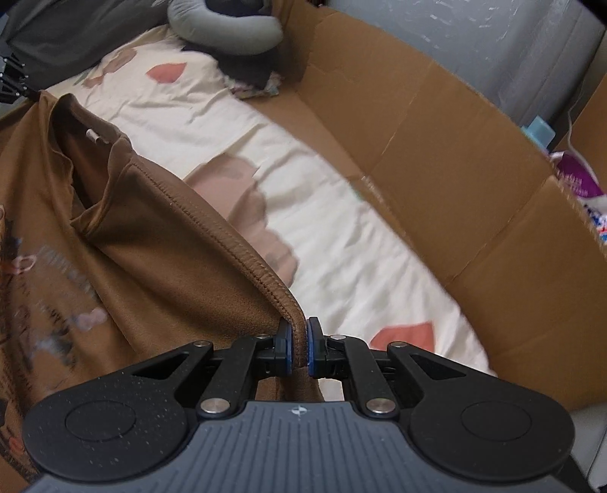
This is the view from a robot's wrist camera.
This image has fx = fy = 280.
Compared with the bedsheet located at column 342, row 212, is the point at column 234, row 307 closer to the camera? Yep.
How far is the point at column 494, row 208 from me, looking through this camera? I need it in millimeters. Approximately 245 mm.
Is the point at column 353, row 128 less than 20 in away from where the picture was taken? Yep.
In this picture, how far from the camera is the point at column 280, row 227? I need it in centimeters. Approximately 31.3 cm.
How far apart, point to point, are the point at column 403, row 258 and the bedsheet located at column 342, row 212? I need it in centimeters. Approximately 9.7 cm.
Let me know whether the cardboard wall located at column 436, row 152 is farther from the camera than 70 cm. Nope.
